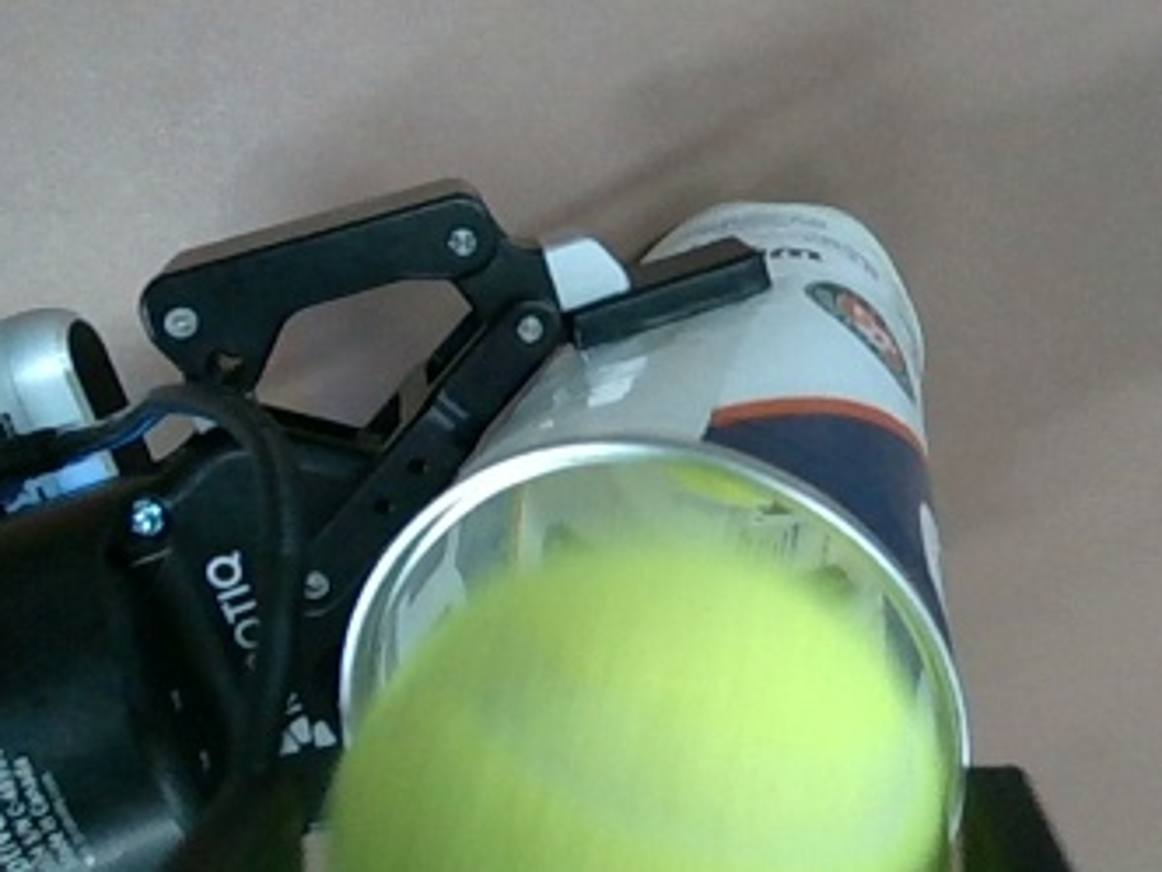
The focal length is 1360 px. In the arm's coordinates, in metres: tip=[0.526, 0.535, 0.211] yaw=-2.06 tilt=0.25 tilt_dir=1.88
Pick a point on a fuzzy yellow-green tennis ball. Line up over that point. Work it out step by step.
Fuzzy yellow-green tennis ball: pixel (645, 835)
Spot straight below the gripper: (629, 814)
Offset right in the picture ≈ 0.008 m
Offset up in the picture ≈ 0.015 m
Picture right, in the arm's axes = (cos(yaw), sin(yaw)) = (cos(-2.06), sin(-2.06)) = (-0.470, -0.883)
Picture up, in the arm's axes = (-sin(yaw), cos(yaw)) = (0.883, -0.470)
Move = offset right · picture right + offset up · picture up = 0.008 · (-0.470, -0.883) + 0.015 · (0.883, -0.470) = (0.009, -0.014) m
Target = tip + move = (0.526, 0.535) + (0.009, -0.014) = (0.535, 0.521) m
Length of the move = √(0.009² + (-0.014)²) = 0.017 m
Lined up already (within 0.02 m)? 0.017 < 0.02, so yes
